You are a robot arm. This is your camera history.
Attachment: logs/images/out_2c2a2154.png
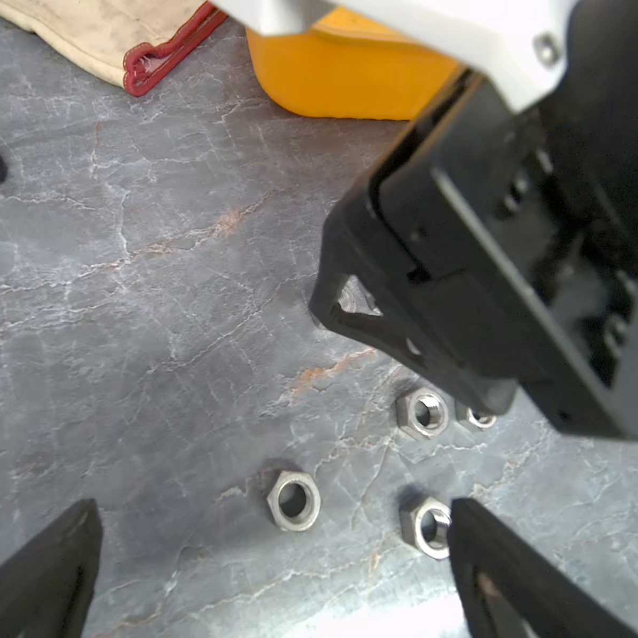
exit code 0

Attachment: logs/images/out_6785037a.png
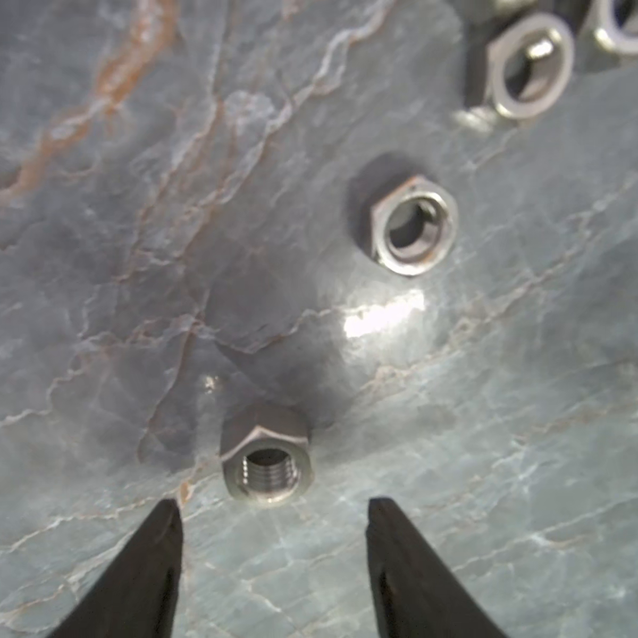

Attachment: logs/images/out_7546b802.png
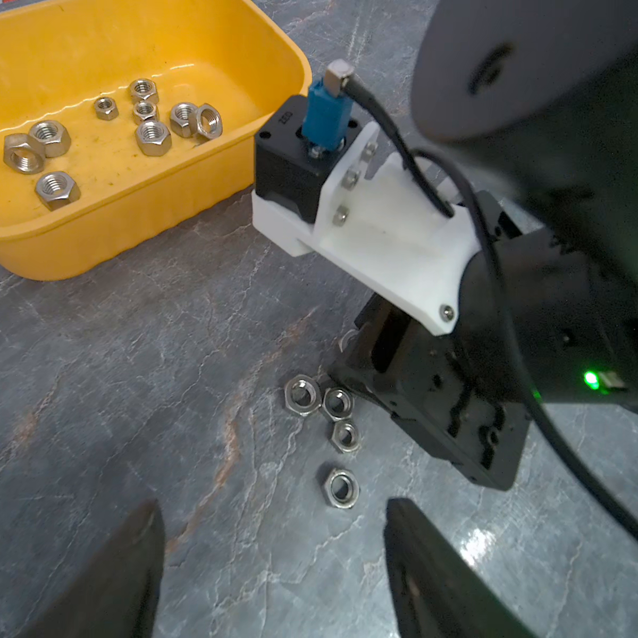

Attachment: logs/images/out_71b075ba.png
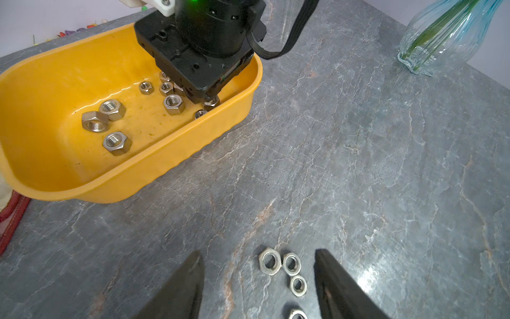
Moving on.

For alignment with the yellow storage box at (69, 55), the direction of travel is left.
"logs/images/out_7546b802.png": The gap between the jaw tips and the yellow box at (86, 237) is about 174 millimetres.
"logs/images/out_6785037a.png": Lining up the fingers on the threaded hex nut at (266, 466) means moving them 1 millimetre to the left and 2 millimetres up.
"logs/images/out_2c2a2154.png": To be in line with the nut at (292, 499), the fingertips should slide 11 millimetres to the right.
